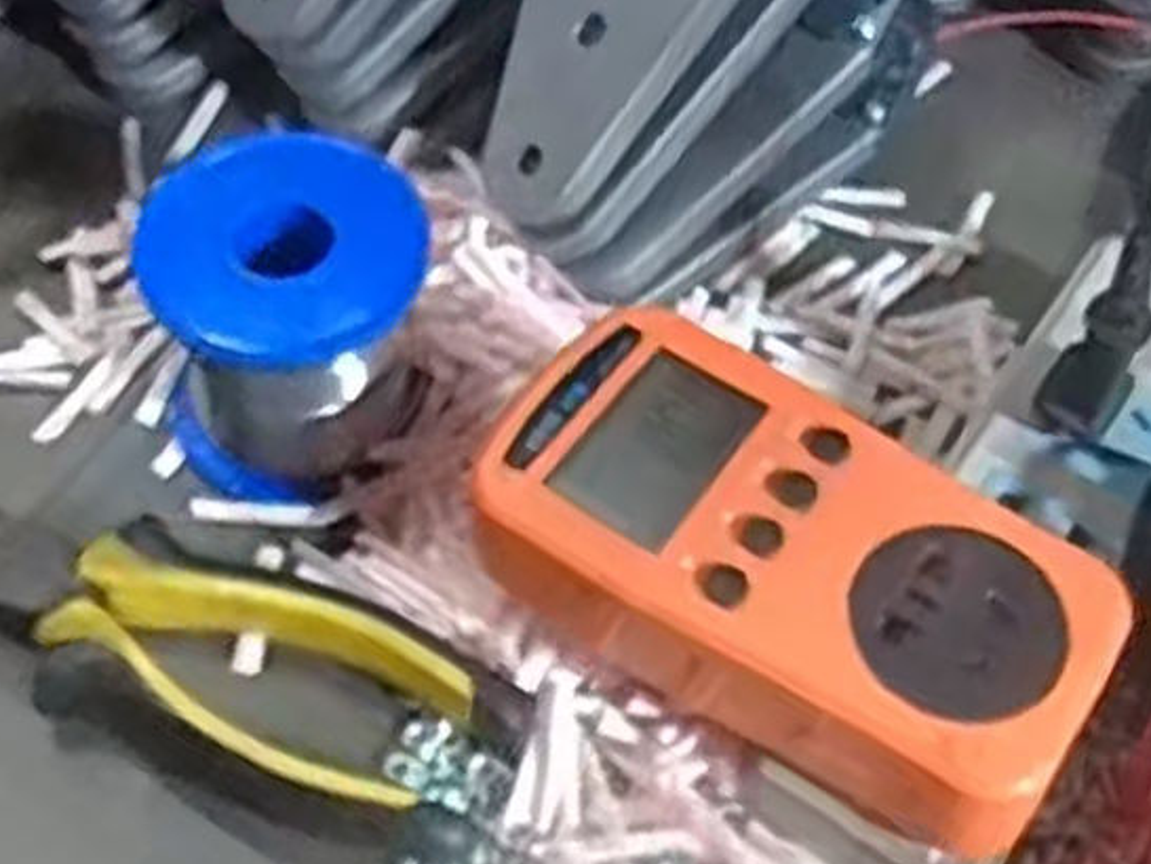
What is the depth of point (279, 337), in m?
0.349
